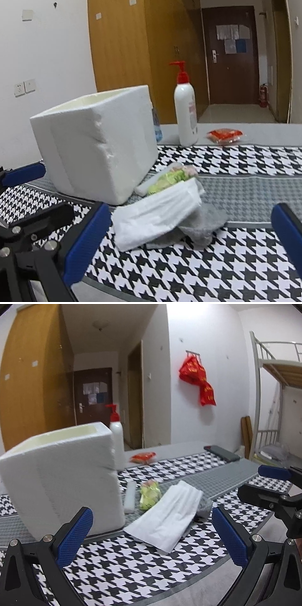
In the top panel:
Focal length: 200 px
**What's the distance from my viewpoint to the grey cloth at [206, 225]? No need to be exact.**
20cm.

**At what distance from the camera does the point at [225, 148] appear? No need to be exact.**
41cm.

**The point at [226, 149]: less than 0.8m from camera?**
Yes.

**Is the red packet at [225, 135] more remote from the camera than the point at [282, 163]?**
Yes.

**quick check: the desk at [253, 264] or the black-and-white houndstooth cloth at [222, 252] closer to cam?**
The desk.

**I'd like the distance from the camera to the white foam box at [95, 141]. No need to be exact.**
26cm.

